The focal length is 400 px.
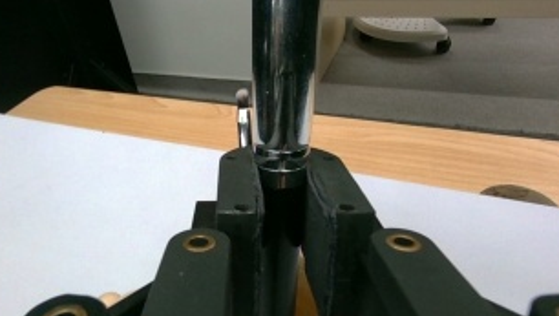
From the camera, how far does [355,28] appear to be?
2001 millimetres

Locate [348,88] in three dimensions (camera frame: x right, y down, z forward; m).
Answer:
(0.262, -0.270, 1.577)

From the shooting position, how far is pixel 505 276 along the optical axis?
22.1 cm

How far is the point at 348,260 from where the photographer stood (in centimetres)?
7.8

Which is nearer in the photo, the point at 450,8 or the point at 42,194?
the point at 42,194

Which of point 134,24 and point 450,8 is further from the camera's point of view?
point 134,24

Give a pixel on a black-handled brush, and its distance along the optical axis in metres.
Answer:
(282, 121), 0.089 metres

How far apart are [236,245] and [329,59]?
1.737 m

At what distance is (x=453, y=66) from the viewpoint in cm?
161.7

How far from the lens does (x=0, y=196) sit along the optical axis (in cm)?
31.3

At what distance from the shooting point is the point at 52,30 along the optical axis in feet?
3.897

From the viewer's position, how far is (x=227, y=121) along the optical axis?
399 mm

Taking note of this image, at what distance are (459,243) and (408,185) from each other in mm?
54

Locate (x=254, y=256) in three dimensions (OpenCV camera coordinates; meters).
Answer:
(-0.005, 0.019, 0.076)

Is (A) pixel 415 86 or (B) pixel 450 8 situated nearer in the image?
(B) pixel 450 8

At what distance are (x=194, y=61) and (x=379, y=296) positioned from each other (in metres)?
1.548

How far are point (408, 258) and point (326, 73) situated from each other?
1.670 m

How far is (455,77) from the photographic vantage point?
155.3cm
